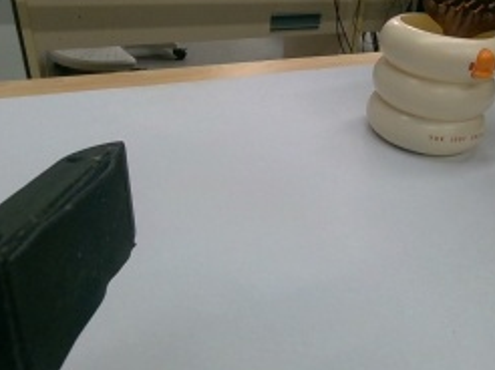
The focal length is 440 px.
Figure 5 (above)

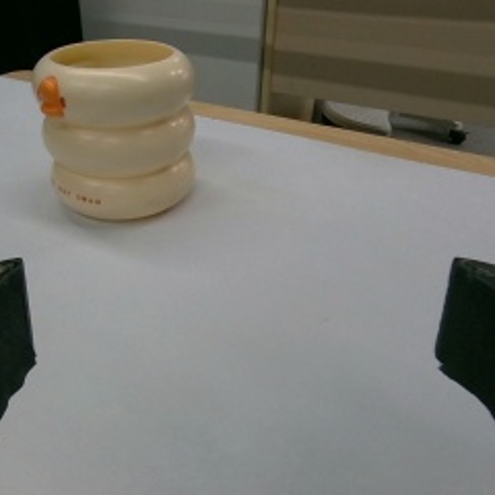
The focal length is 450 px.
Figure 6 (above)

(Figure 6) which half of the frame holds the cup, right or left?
left
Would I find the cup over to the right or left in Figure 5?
right
